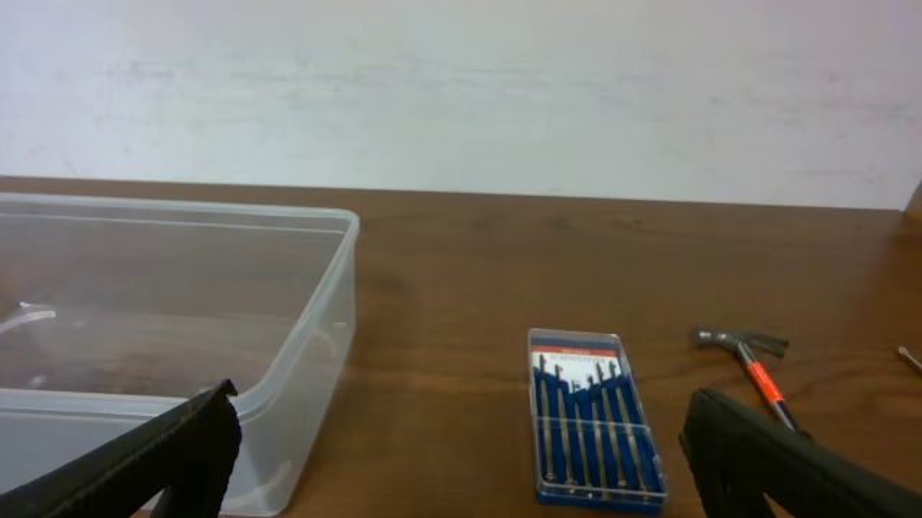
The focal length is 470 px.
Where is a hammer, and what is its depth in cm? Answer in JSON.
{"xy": [731, 340], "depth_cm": 36.1}
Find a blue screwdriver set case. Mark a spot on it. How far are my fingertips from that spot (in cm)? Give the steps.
Where the fingertips would meet: pixel (455, 428), depth ≈ 9.5 cm
Blue screwdriver set case: pixel (597, 455), depth ≈ 26.9 cm
Forward = object depth − fingertip depth = 26.9 − 9.5 = 17.4 cm
Right of the fingertips ≈ 8.1 cm
Down from the fingertips ≈ 8.0 cm
Straight-line distance = √(forward² + right² + down²) = √(17.4² + 8.1² + 8.0²) = 20.8 cm
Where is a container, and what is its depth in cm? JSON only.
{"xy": [170, 295], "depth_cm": 37.1}
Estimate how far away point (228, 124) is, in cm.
58.8
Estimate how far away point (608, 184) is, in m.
0.61
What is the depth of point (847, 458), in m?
0.28
